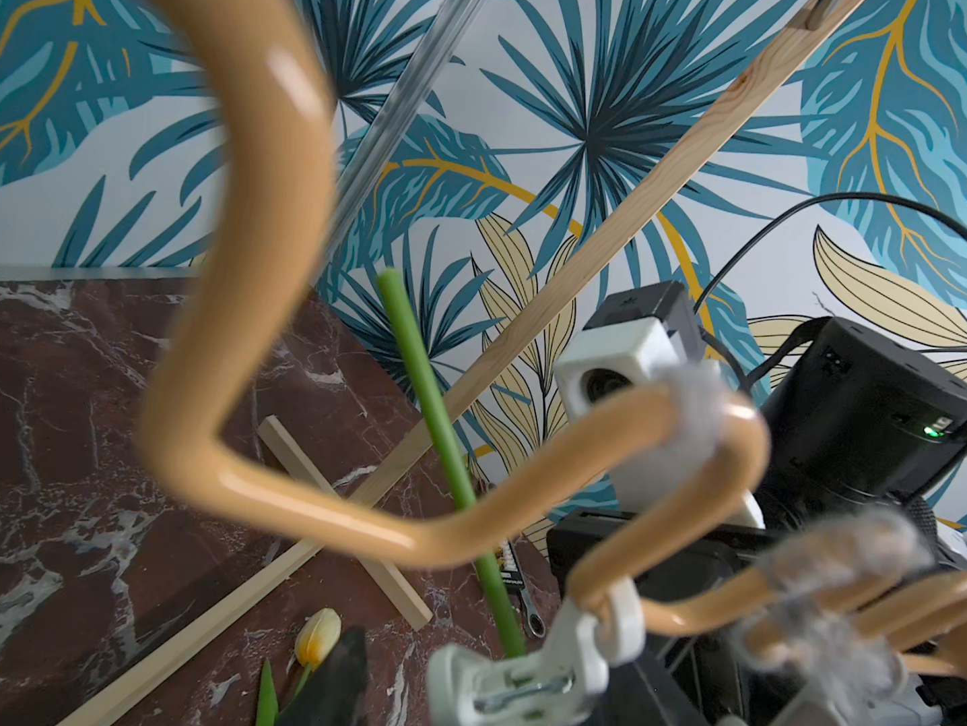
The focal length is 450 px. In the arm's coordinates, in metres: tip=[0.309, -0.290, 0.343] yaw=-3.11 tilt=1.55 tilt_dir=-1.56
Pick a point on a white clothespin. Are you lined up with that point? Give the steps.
White clothespin: at (543, 713)
Where the gripper would land if it went straight down: (485, 640)
Offset right in the picture ≈ 0.011 m
Offset up in the picture ≈ -0.011 m
Picture right, in the arm's axes = (cos(yaw), sin(yaw)) = (cos(-3.11), sin(-3.11)) = (-1.000, -0.032)
Picture up, in the arm's axes = (-sin(yaw), cos(yaw)) = (0.032, -1.000)
Move = offset right × picture right + offset up × picture up = 0.011 × (-1.000, -0.032) + (-0.011) × (0.032, -1.000) = (-0.011, 0.011) m
New position = tip + move = (0.309, -0.290) + (-0.011, 0.011) = (0.298, -0.279) m
Length of the move = √((-0.011)² + 0.011²) = 0.016 m
Lined up (within 0.02 m)? 0.016 < 0.02, so yes
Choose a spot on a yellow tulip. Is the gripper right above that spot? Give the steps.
Yellow tulip: at (318, 634)
Where the gripper would land if it went straight down: (485, 640)
Offset right in the picture ≈ 0.064 m (measured parallel to the ground, though from here the point appears left of the landing spot)
Offset up in the picture ≈ 0.183 m
Picture right, in the arm's axes = (cos(yaw), sin(yaw)) = (cos(-3.11), sin(-3.11)) = (-1.000, -0.032)
Picture up, in the arm's axes = (-sin(yaw), cos(yaw)) = (0.032, -1.000)
Move = offset right × picture right + offset up × picture up = 0.064 × (-1.000, -0.032) + 0.183 × (0.032, -1.000) = (-0.058, -0.185) m
New position = tip + move = (0.309, -0.290) + (-0.058, -0.185) = (0.251, -0.475) m
Length of the move = √((-0.058)² + (-0.185)²) = 0.194 m
Lined up (within 0.02 m)? 0.194 ≥ 0.02, so no
